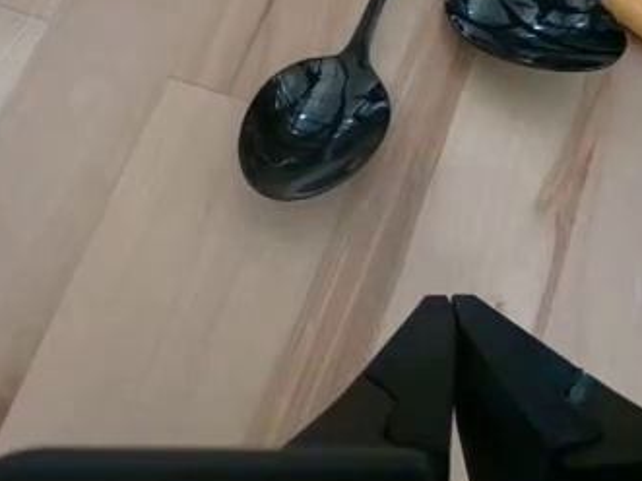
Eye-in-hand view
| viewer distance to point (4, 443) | 19 cm. |
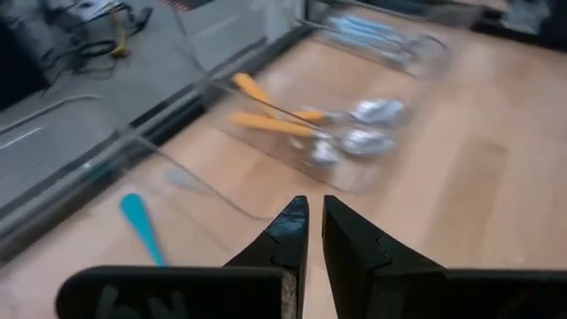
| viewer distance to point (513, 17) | 50 cm. |
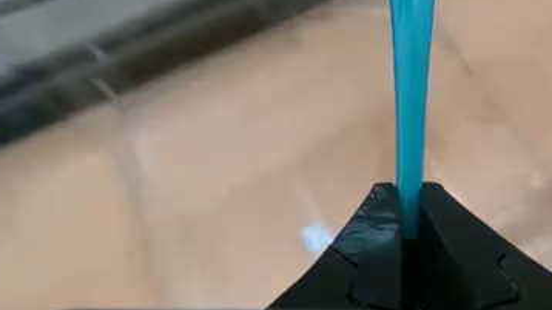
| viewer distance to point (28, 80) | 21 cm. |
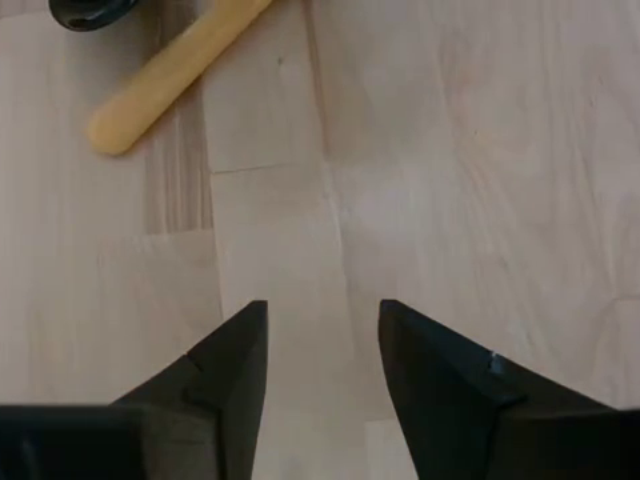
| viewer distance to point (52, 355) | 15 cm. |
